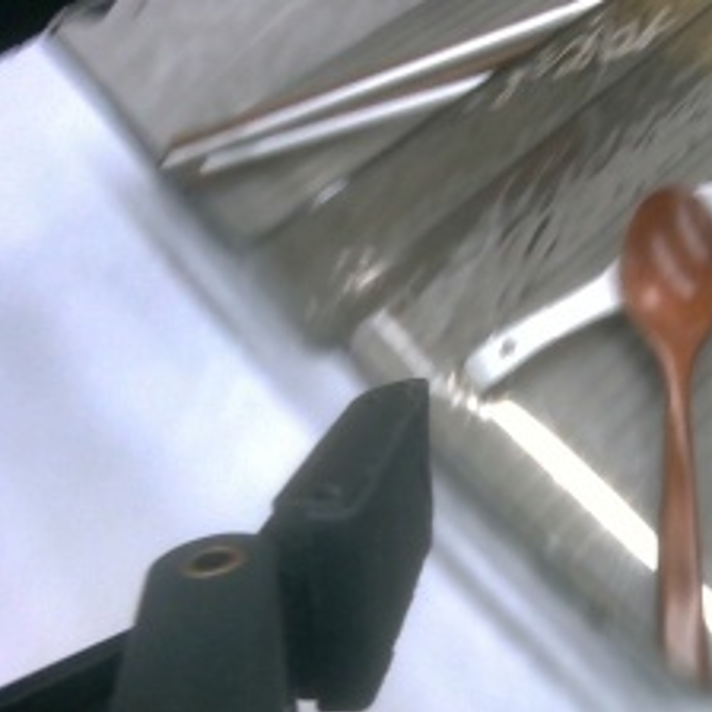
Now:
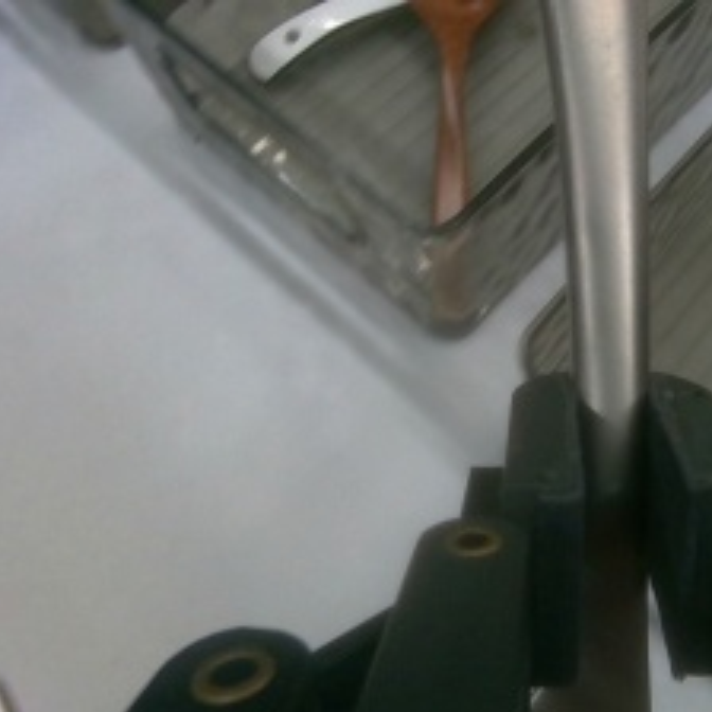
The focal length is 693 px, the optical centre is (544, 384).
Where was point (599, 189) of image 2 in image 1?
moved
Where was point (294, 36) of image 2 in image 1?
[508, 347]
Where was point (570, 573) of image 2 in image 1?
on the gripper
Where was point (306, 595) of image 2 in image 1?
out of view
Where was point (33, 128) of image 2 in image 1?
[257, 440]
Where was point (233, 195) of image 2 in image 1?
[448, 516]
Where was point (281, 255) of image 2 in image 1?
[498, 589]
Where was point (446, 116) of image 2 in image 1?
[674, 442]
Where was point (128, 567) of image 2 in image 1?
out of view
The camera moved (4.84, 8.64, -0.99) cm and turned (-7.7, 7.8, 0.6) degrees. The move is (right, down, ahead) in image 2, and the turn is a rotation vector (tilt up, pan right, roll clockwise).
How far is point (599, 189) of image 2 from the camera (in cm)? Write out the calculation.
Same point in image 1: it moved, so can't triangulate
Estimated depth ≈ 8.5 cm
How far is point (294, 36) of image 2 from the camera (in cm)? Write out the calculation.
Same point in image 1: (508, 347)
Lens distortion: small
With the camera's turn undone = (508, 347) rotated by (7.7, -7.8, -0.6) degrees = (410, 252)
Parallax in y = 252 - 36 = 216 px
Pixels from centre = 252 - 384 = -132 px
Depth = (focal length * move down - pixels from centre * move ahead) / parallax = (693 * 8.64 - (-132) * (-0.99)) / 216 = (5987.52 - 130.68) / 216 = 5856.84 / 216 = 27.1 cm
